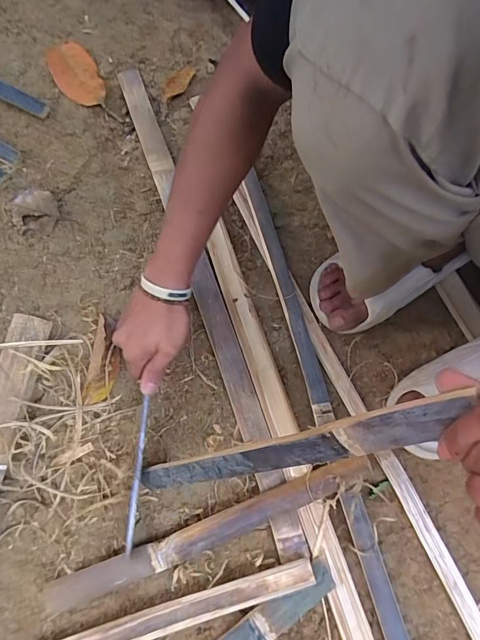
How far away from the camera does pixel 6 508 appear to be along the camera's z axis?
46.5cm

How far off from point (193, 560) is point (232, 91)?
0.502 meters

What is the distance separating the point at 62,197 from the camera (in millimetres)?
576

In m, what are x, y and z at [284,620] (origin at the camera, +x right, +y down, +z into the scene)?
(0.050, 0.335, 0.434)

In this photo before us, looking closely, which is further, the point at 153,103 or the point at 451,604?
the point at 153,103

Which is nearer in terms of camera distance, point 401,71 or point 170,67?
point 401,71

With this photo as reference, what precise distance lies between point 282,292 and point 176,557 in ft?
1.130

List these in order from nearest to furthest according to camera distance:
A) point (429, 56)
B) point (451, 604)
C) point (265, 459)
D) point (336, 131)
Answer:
point (429, 56) → point (336, 131) → point (265, 459) → point (451, 604)

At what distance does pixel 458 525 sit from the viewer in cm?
49.1

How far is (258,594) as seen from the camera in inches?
17.14

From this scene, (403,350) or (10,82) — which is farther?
(10,82)

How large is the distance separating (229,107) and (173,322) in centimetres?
22.3

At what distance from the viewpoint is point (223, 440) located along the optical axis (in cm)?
49.5

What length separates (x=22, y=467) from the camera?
1.511 feet

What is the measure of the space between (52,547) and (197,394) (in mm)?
242

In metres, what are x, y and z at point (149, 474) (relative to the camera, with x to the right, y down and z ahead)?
(-0.103, 0.177, 0.446)

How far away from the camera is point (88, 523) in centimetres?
46.8

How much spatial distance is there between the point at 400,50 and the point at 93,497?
513mm

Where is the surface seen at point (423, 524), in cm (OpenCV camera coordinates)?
(22.6, 25.2, 47.9)

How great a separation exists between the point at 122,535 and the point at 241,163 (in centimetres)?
44.7

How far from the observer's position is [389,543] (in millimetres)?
479

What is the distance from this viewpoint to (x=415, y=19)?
150 millimetres

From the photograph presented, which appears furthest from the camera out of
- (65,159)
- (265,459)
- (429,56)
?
(65,159)
